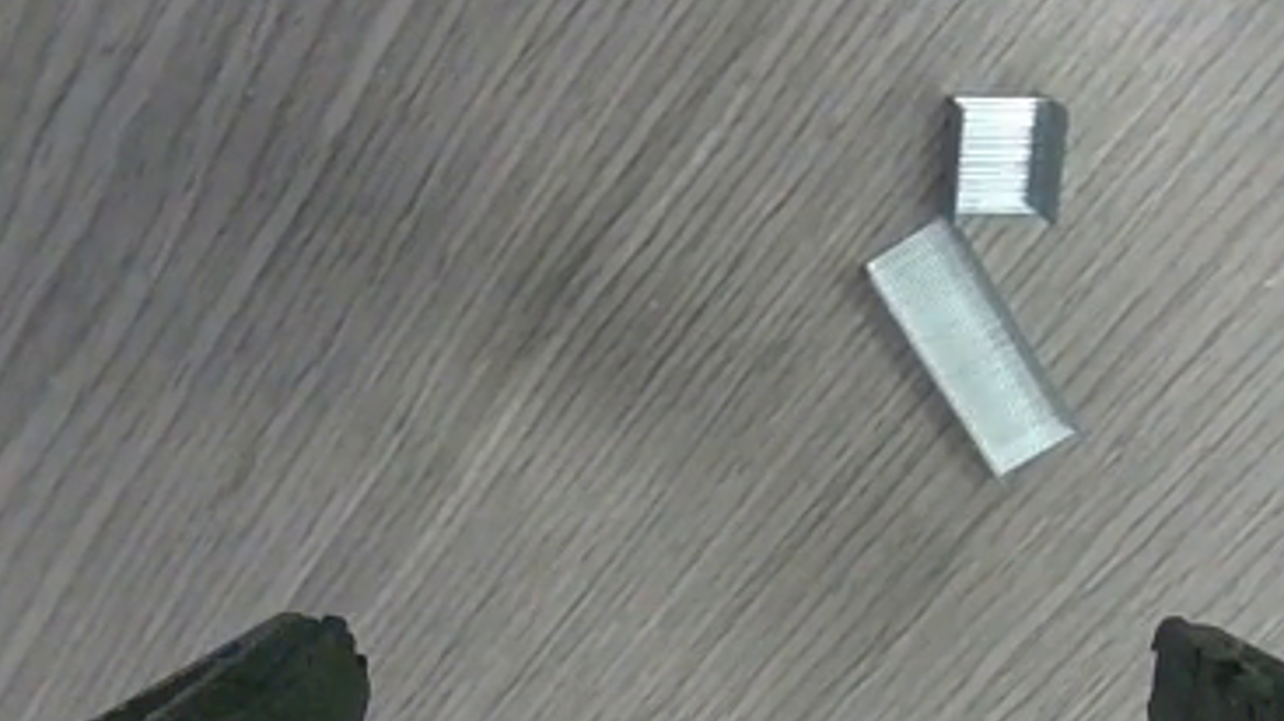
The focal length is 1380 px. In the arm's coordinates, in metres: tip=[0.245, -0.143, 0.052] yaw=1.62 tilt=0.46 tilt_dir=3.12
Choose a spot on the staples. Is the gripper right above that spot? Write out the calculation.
Staples: pixel (974, 344)
Going straight down, the gripper lands at: (741, 498)
Error right in the image ~ 0.029 m
Error up in the image ~ 0.022 m
Image right, in the arm's axes = (cos(yaw), sin(yaw)) = (cos(1.62), sin(1.62)) = (-0.049, 0.999)
Image up, in the arm's axes = (-sin(yaw), cos(yaw)) = (-0.999, -0.049)
Move = error right * image right + error up * image up = 0.029 * (-0.049, 0.999) + 0.022 * (-0.999, -0.049) = (-0.023, 0.028) m
New position = tip + move = (0.245, -0.143) + (-0.023, 0.028) = (0.222, -0.115) m
Distance to move = sqrt((-0.023)**2 + 0.028**2) = 0.036 m
Lined up (within 0.02 m)? 0.036 >= 0.02, so no
